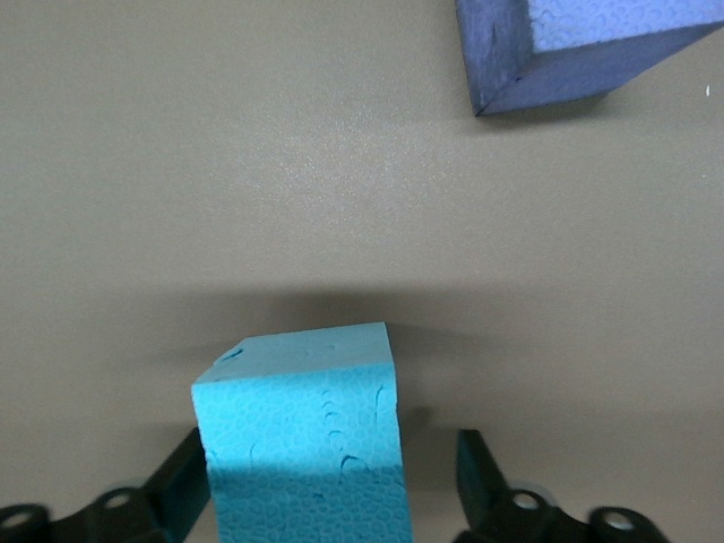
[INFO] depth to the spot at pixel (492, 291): 18.6 cm
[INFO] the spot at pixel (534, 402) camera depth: 19.1 cm
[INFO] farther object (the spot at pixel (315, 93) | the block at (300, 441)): The spot at pixel (315, 93)
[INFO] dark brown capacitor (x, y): No dark brown capacitor visible
